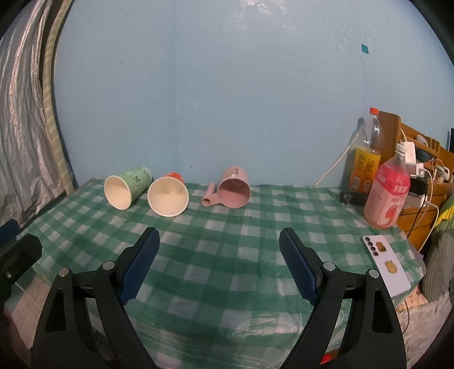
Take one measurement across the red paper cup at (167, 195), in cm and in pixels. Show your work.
Real size ≈ 8.8 cm
Edges: (159, 178), (177, 215)
Size in pixels = sqrt((177 - 159)^2 + (215 - 178)^2) = 41 px
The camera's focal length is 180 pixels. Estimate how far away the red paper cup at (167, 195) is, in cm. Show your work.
Distance = focal length * real size / size in pixels = 180 * 8.8 / 41 = 38.6 cm
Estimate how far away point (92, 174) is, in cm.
54.9
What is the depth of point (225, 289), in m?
0.210
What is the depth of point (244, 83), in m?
0.385
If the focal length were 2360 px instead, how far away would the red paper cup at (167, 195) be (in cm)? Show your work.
Distance = focal length * real size / size in pixels = 2360 * 8.8 / 41 = 506.5 cm
